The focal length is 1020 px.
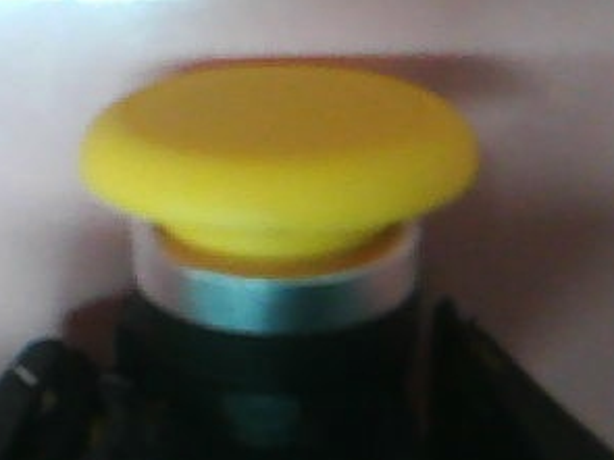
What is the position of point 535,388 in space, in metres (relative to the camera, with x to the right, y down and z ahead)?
(0.022, 0.015, 0.102)

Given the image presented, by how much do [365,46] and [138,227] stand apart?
0.037 metres

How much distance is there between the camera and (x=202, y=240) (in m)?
0.101

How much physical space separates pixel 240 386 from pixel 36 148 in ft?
0.145

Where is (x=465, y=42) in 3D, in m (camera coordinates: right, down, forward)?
(0.019, -0.023, 0.123)

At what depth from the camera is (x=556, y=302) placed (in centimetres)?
13.5

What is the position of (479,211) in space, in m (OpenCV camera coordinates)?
(0.022, -0.002, 0.130)

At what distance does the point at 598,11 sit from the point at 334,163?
46mm

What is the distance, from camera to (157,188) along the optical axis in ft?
0.315

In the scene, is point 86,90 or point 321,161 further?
point 86,90

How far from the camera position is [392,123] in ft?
0.343

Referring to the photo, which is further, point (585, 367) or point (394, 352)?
point (585, 367)

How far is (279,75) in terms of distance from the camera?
0.115 meters

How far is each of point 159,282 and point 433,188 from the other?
1.13 inches

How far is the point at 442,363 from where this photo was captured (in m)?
0.117

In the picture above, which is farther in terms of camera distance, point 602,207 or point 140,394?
point 602,207

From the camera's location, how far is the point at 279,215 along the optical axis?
0.093 m

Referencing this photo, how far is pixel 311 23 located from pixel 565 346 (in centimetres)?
5.3

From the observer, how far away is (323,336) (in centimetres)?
9.9

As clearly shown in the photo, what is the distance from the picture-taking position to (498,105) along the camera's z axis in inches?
4.96

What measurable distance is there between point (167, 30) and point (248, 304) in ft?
0.132
